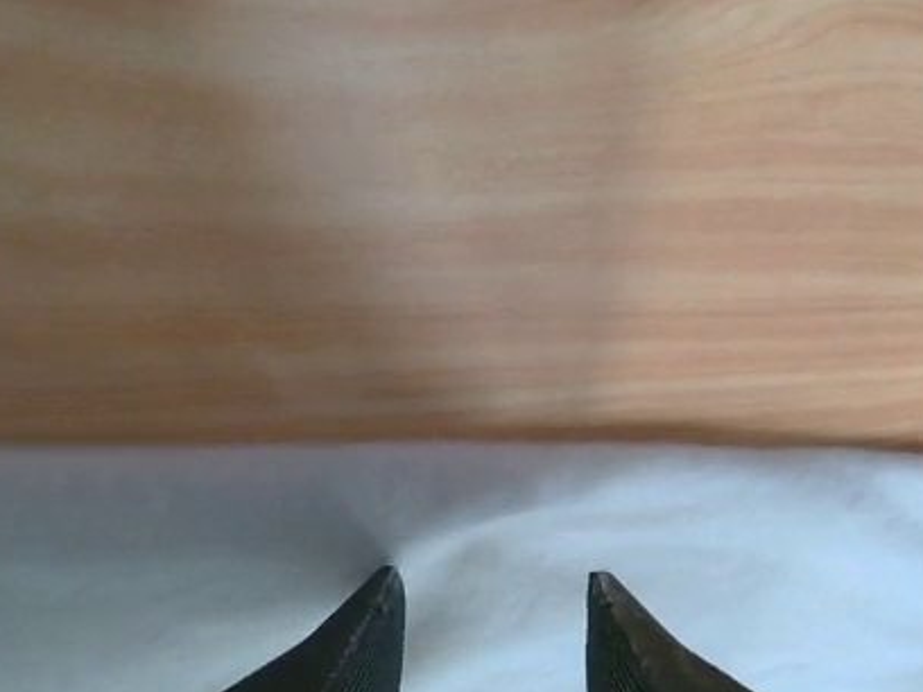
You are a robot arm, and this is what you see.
Please estimate how far the pale shirt at pixel 781,600 lies ahead of the gripper tips along its pointing axis. (Unit: inches)
Answer:
1.8
What side-to-side motion aligns the claw with the pale shirt at pixel 781,600? (Unit: inches) Count left as positive.
Answer:
-3.0
